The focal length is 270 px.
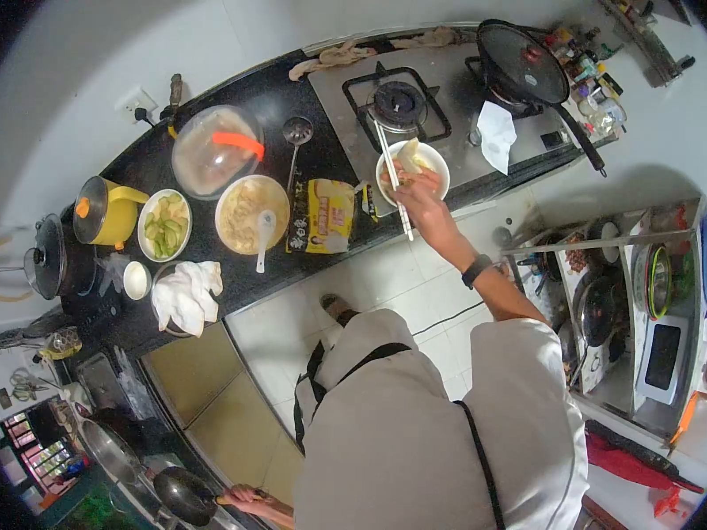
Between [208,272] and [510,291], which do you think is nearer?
[510,291]

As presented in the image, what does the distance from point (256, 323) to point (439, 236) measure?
1.052 meters

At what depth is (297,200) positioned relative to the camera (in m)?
0.548

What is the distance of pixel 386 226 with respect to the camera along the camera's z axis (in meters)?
0.578

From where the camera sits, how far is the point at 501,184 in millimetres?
609

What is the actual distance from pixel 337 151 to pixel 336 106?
12.8 cm

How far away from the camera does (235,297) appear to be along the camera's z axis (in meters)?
0.560

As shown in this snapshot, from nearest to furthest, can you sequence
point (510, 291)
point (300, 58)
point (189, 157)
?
1. point (510, 291)
2. point (189, 157)
3. point (300, 58)

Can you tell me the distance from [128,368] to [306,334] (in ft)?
2.793

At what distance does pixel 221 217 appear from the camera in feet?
1.754

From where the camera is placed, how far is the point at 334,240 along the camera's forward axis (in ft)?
1.791

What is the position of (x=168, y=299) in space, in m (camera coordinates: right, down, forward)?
(-0.406, 0.076, 0.490)

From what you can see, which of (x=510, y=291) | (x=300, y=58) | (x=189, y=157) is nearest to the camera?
(x=510, y=291)

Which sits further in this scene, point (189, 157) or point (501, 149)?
point (501, 149)

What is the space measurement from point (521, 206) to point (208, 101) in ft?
5.239

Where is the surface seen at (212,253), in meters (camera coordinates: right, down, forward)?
(-0.320, -0.025, 0.556)

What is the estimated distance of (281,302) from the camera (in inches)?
48.39

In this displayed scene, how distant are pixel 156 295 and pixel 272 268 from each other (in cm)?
27.8

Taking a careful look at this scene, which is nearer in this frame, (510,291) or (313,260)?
(510,291)

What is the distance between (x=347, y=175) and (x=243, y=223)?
24.9 cm

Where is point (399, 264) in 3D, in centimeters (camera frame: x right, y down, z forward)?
(23.4, -0.3, 136.5)

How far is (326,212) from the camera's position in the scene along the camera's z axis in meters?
0.553

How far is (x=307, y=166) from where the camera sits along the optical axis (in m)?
0.572
